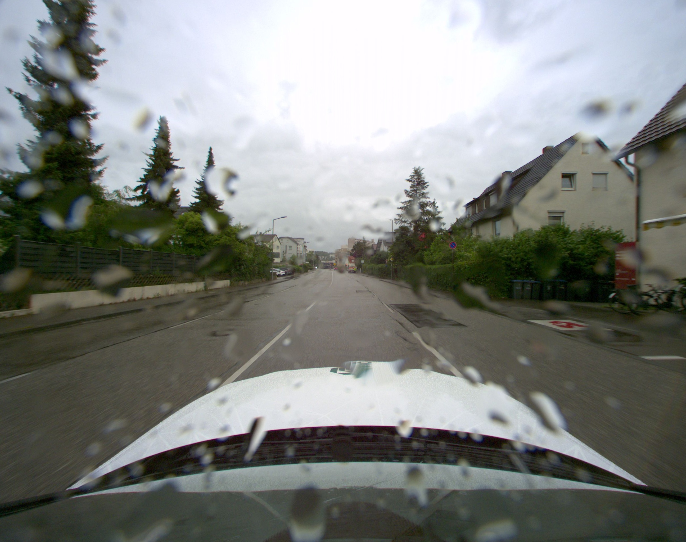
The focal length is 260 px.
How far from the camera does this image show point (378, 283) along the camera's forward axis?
2650cm

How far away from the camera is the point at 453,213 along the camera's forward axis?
14.4m

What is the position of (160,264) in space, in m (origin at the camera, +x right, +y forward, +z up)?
(-10.98, 15.03, 0.30)

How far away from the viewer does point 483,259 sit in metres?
13.4

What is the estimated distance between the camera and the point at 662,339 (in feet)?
17.3

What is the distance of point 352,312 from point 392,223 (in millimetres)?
28034

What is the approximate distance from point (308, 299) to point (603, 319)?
440 inches

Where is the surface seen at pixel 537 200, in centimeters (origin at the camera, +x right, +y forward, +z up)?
(1283, 1731, 458)

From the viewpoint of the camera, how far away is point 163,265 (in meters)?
15.4

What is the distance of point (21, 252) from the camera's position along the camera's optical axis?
863 centimetres

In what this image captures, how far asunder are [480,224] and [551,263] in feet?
29.3

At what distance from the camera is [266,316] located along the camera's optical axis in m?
8.83

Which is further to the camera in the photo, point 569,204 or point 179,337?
point 569,204

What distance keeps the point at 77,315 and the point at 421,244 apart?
27747 millimetres

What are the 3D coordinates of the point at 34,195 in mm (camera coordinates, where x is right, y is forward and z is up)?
(-13316, 10906, 3086)

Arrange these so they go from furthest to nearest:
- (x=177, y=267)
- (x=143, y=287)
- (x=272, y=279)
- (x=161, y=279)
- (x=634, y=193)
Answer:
1. (x=272, y=279)
2. (x=177, y=267)
3. (x=161, y=279)
4. (x=143, y=287)
5. (x=634, y=193)

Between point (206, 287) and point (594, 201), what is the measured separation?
27.3 metres

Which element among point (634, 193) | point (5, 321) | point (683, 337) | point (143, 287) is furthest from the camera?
point (143, 287)

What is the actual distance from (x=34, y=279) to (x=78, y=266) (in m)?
2.33

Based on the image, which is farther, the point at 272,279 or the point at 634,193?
the point at 272,279

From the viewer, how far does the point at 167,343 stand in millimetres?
5552

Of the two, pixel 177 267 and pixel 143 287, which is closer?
pixel 143 287

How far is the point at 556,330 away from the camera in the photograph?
5995mm
